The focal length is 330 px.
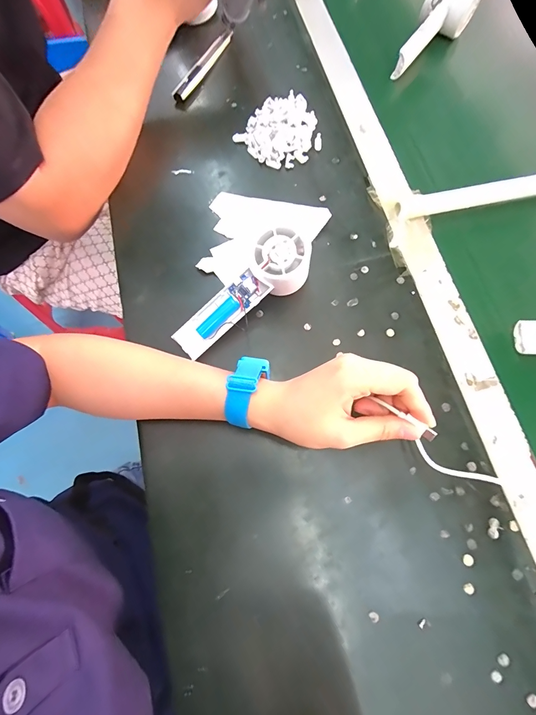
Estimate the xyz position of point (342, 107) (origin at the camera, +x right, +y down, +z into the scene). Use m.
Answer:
(0.092, -0.313, 0.418)

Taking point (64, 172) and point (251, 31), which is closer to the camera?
point (64, 172)

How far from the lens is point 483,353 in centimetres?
32.9

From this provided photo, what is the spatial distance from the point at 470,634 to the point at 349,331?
0.873 ft

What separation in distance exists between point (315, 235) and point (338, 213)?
39 millimetres

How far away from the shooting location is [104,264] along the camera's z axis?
54.8 cm

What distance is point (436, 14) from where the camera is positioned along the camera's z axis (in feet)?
1.443

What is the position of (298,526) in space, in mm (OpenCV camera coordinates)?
(26, 146, 284)

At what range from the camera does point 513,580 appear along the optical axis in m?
0.272

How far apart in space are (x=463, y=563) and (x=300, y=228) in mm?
343

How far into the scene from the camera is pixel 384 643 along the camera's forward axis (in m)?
0.265

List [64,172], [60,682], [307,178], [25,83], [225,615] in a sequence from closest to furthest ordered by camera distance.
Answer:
[60,682]
[225,615]
[64,172]
[307,178]
[25,83]

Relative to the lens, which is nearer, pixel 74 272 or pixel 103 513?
pixel 103 513

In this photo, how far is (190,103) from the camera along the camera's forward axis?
0.435 m

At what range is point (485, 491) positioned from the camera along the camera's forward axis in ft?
0.958

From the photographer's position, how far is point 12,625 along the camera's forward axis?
0.554ft

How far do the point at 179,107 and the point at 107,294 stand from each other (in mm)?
306

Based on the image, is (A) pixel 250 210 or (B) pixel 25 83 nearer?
(A) pixel 250 210

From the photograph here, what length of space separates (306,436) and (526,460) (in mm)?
209

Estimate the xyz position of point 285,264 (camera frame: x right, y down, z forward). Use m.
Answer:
(0.016, -0.086, 0.307)

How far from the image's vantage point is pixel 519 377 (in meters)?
0.350

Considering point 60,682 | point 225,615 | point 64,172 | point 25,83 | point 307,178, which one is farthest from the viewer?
point 25,83

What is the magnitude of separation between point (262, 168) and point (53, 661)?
47.4 centimetres
